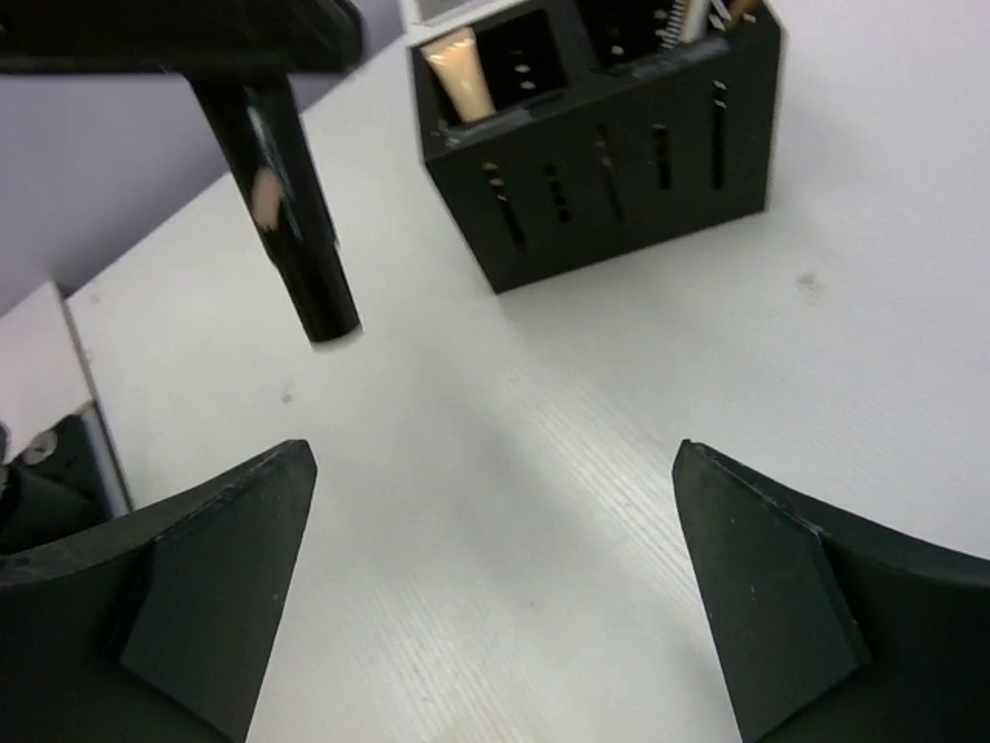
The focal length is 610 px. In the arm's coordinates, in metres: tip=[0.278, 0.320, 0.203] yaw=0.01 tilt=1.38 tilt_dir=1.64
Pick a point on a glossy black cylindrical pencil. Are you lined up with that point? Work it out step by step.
Glossy black cylindrical pencil: pixel (303, 231)
Spot straight below the gripper: (607, 590)
Error right in the image ≈ -0.037 m
Error up in the image ≈ 0.050 m
Image right, in the arm's axes = (cos(yaw), sin(yaw)) = (cos(0.01), sin(0.01)) = (1.000, 0.010)
Image up, in the arm's axes = (-sin(yaw), cos(yaw)) = (-0.010, 1.000)
Move = error right × image right + error up × image up = -0.037 × (1.000, 0.010) + 0.050 × (-0.010, 1.000) = (-0.037, 0.050) m
Target = tip + move = (0.278, 0.320) + (-0.037, 0.050) = (0.241, 0.370) m
Distance to move = √((-0.037)² + 0.050²) = 0.062 m
Lined up (within 0.02 m)? 0.062 ≥ 0.02, so no
